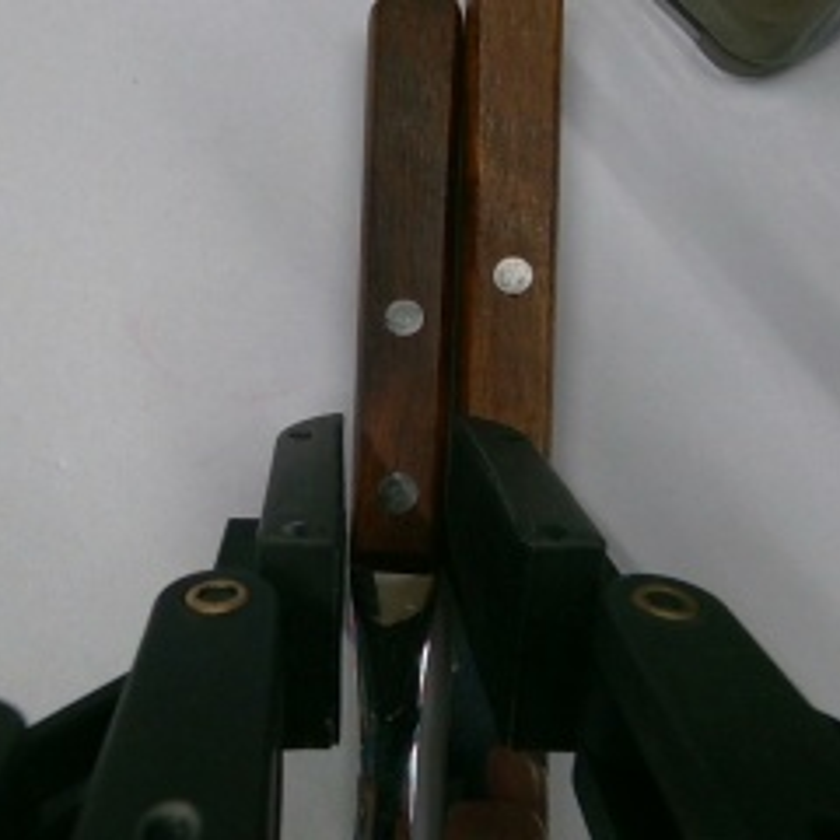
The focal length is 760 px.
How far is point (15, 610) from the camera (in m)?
0.111
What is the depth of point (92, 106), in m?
0.135
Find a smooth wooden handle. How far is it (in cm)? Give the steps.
Pixel: (418, 264)
Opposite edges: (363, 283), (450, 286)
Span in pixels = sqrt((450 - 363)^2 + (286 - 283)^2) = 87 px
True span: about 1.3 cm
Distance = focal length * true span / span in pixels = 760 * 1.3 / 87 = 11.4 cm
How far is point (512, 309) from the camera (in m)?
0.113
